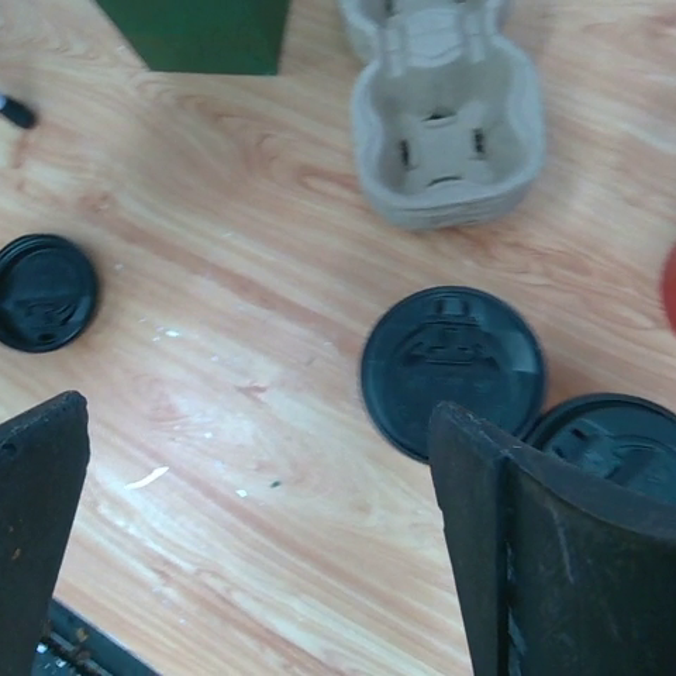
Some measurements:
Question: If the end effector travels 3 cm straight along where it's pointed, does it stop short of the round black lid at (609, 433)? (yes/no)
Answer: Yes

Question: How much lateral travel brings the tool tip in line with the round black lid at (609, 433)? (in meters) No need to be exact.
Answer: Right: 0.15 m

